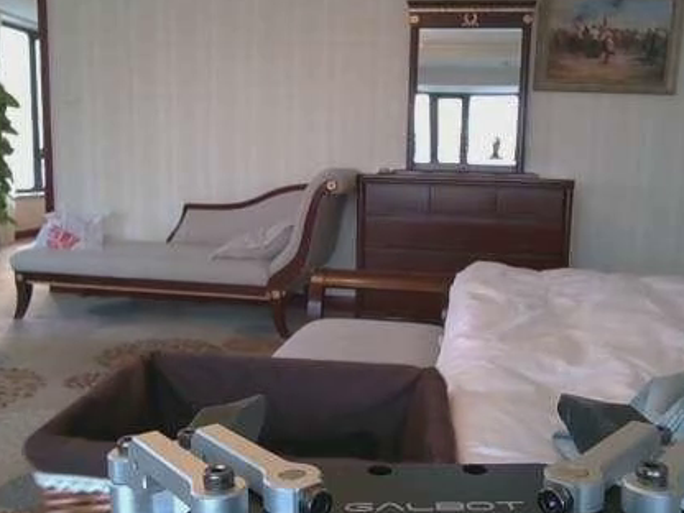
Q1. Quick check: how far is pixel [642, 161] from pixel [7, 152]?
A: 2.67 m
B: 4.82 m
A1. B

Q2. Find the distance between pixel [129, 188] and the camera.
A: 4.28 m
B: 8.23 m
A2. A

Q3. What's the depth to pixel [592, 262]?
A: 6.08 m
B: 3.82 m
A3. B

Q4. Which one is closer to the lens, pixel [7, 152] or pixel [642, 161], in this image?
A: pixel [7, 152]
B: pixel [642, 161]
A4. B

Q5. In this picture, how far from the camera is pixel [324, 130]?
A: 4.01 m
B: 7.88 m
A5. A

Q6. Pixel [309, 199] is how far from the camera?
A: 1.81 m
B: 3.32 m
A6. B

